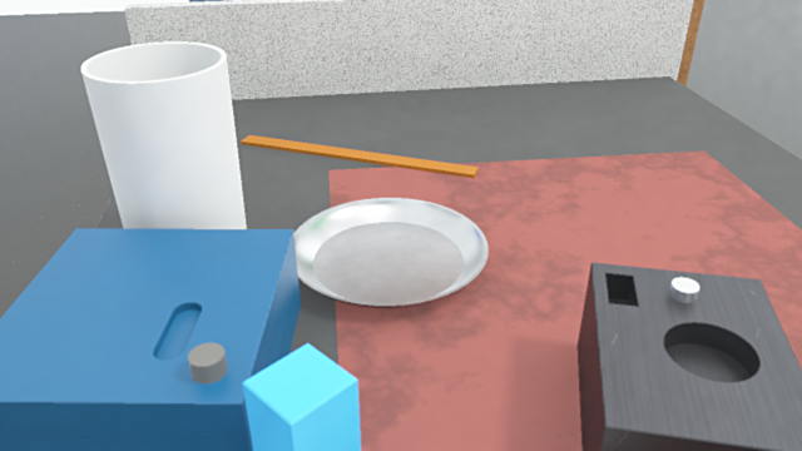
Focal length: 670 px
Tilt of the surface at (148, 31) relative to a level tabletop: 90 degrees
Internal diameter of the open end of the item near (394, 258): 14.7 centimetres
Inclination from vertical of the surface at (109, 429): 0 degrees
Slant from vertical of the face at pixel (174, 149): 1 degree
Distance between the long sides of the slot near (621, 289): 1.6 centimetres
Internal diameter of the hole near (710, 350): 4.5 centimetres
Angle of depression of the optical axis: 31 degrees
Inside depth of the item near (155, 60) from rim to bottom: 15.3 centimetres
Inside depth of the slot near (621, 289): 1.8 centimetres
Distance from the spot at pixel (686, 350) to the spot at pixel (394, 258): 22.9 centimetres
